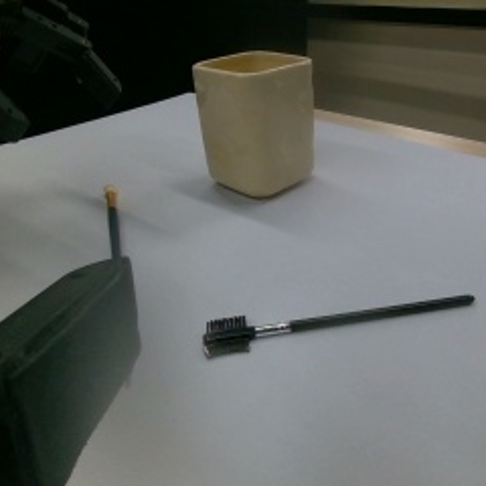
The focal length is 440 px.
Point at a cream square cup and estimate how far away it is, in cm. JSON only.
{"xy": [252, 86], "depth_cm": 33.8}
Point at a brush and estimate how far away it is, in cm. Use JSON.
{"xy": [227, 339], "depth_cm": 24.6}
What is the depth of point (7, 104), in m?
0.270
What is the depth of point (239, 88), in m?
0.339
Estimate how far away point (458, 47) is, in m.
1.393
